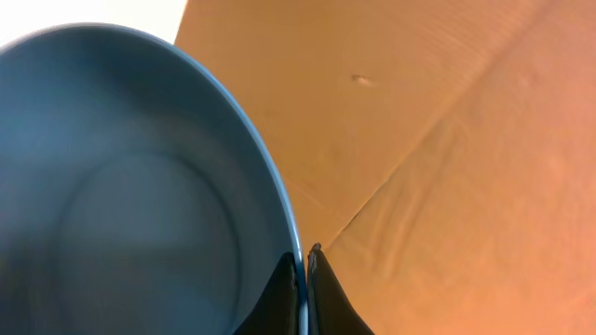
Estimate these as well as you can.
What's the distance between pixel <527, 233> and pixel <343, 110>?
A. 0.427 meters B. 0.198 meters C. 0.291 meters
C. 0.291 meters
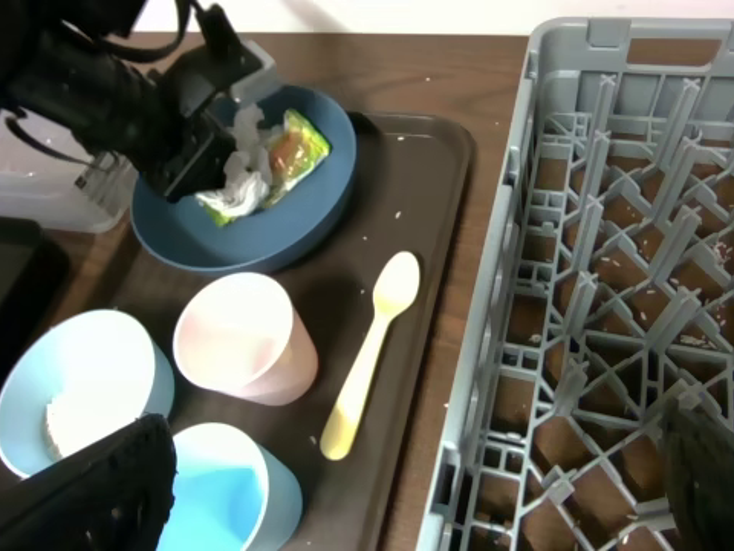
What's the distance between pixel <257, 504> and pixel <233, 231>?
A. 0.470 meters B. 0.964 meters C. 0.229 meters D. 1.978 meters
C. 0.229 meters
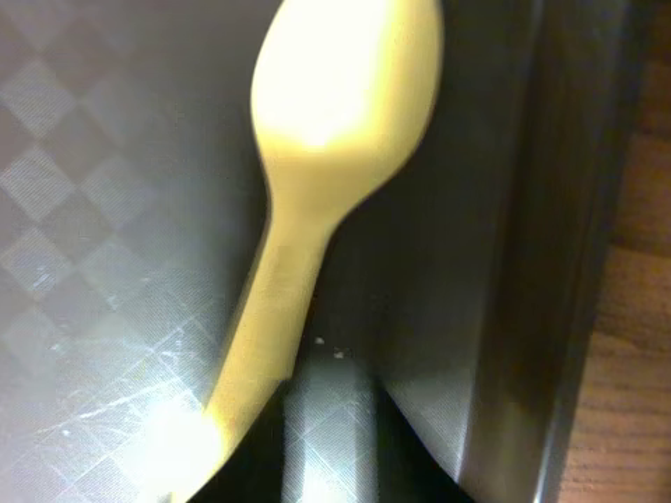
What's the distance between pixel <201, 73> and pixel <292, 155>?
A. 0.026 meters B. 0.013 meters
A. 0.026 meters
